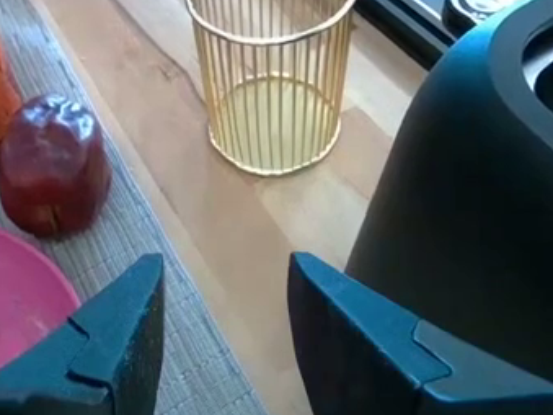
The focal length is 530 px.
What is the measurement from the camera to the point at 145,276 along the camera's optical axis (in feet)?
0.290

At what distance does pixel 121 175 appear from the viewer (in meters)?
0.315

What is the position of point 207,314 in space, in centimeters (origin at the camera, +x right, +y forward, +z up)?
(-3.6, 27.2, -5.5)

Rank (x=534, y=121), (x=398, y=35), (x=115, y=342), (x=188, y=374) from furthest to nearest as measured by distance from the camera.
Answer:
1. (x=398, y=35)
2. (x=188, y=374)
3. (x=534, y=121)
4. (x=115, y=342)

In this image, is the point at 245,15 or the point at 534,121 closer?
the point at 534,121

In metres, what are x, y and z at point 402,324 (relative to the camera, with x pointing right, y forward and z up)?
(0.017, 0.078, -0.016)

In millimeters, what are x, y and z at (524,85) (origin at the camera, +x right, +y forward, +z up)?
(52, 125, 26)

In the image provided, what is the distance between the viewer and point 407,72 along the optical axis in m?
0.361

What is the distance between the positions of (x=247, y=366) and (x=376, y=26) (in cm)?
25.1

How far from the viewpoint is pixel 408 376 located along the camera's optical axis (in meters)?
0.066

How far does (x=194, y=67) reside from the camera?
36.3cm

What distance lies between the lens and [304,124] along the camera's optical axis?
28.3cm

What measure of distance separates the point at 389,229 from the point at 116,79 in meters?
0.249

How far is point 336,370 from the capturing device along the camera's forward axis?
3.36 inches

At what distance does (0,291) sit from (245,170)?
0.155m

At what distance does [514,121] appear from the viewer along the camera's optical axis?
12.2cm

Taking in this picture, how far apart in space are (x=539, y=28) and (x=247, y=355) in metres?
0.188

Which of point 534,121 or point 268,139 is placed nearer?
point 534,121

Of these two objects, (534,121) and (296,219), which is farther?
(296,219)

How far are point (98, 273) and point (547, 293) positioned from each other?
0.220 meters

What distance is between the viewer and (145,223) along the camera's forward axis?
0.298 m

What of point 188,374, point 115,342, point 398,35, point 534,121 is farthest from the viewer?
point 398,35

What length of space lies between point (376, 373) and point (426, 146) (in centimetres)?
8.6
